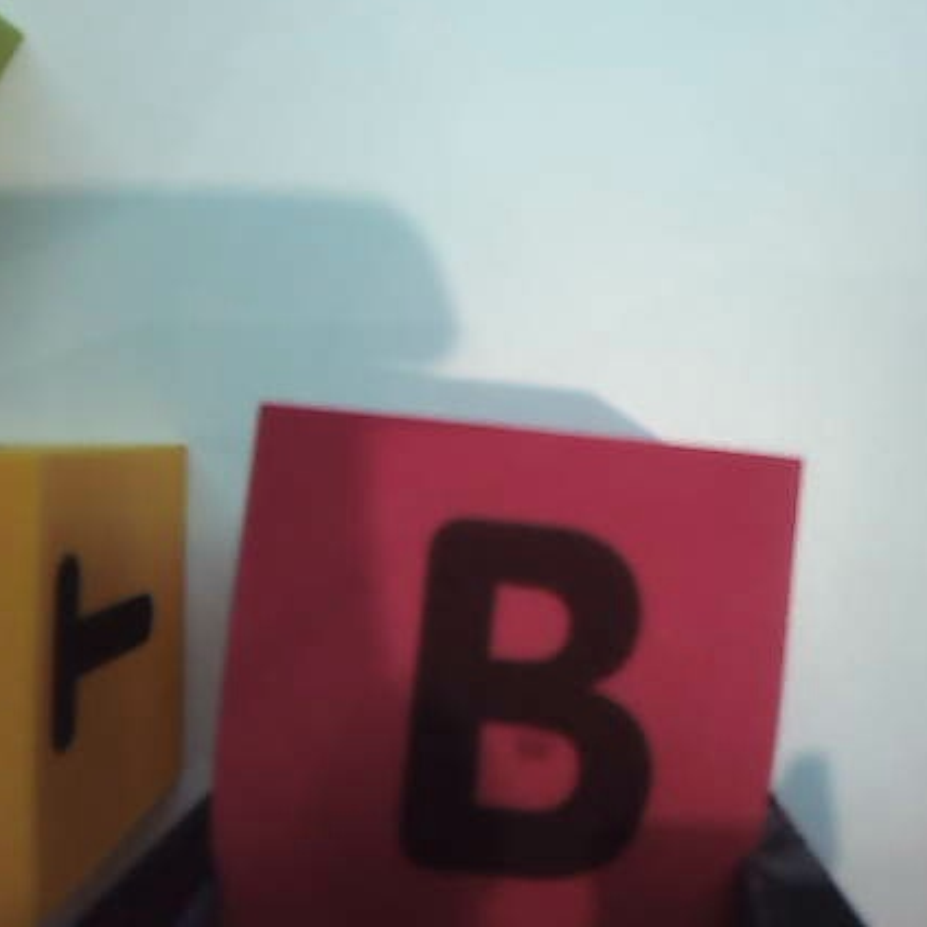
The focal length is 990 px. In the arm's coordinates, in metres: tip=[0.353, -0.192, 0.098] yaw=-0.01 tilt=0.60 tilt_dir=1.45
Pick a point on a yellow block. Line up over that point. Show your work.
Yellow block: at (27, 697)
Going straight down, the gripper lands at: (495, 802)
Gap right in the picture ≈ -0.048 m
Gap up in the picture ≈ 0.008 m
Picture right, in the arm's axes = (cos(yaw), sin(yaw)) = (cos(-0.01), sin(-0.01)) = (1.000, -0.010)
Picture up, in the arm's axes = (-sin(yaw), cos(yaw)) = (0.010, 1.000)
Move = gap right × picture right + gap up × picture up = -0.048 × (1.000, -0.010) + 0.008 × (0.010, 1.000) = (-0.048, 0.008) m
Goal = tip + move = (0.353, -0.192) + (-0.048, 0.008) = (0.305, -0.184) m
Length of the move = √((-0.048)² + 0.008²) = 0.049 m
Lined up before moving (within 0.02 m)? 0.049 ≥ 0.02, so no
